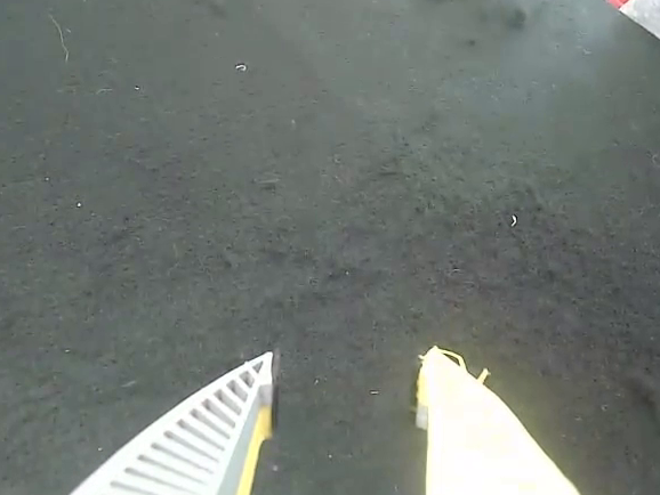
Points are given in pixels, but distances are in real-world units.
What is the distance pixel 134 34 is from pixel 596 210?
0.28 meters

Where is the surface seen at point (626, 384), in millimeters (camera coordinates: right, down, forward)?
(134, 62, 243)

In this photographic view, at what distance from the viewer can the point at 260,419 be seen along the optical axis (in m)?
0.11

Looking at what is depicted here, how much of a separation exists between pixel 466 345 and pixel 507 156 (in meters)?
0.12

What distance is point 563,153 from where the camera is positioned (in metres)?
0.31

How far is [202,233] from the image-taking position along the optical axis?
0.789 feet

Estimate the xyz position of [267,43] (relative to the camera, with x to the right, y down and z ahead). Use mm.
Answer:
(-38, -123, 310)

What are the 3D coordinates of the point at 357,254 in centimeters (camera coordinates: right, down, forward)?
(1.3, 0.4, 25.0)

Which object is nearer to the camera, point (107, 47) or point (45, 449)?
point (45, 449)

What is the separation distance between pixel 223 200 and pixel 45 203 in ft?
0.27

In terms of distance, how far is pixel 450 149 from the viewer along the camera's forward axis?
0.29 meters

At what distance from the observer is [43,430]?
19.0 centimetres

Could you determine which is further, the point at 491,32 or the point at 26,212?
the point at 491,32

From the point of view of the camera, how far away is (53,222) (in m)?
0.23

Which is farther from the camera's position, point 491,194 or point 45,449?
point 491,194

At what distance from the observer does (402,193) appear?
0.27m

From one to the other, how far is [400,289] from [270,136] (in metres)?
0.11

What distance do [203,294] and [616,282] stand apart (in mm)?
204

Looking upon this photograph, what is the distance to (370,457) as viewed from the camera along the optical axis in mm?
208

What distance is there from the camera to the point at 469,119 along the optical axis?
309 mm

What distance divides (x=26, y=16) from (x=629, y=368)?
36.7cm
